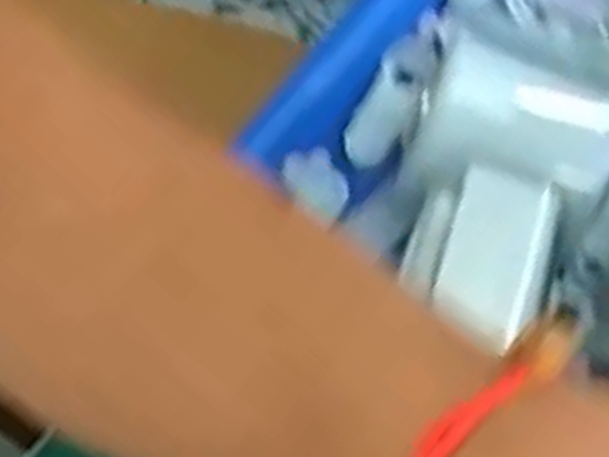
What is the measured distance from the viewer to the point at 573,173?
35.5cm

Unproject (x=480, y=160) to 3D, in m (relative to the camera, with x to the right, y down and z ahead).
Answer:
(0.051, -0.020, 0.354)

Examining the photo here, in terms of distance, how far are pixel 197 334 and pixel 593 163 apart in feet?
0.535

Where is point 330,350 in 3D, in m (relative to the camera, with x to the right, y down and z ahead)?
(0.005, 0.022, 0.224)

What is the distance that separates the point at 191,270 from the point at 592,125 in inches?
6.31

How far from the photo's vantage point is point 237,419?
234 millimetres

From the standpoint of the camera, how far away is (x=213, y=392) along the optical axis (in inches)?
9.29

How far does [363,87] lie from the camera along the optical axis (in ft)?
1.411

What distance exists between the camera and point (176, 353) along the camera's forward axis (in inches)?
9.49

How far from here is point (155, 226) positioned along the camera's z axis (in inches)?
9.64

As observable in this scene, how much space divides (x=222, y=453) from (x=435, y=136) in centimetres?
15.8

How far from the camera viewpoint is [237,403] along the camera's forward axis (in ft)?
0.765

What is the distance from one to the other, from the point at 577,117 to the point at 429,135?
0.045m

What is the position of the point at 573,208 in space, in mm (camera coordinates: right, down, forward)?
(80, -6, 359)

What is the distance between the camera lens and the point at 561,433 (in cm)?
20.6

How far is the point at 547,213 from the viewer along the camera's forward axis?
35.4 cm

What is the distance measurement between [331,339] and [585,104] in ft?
0.535
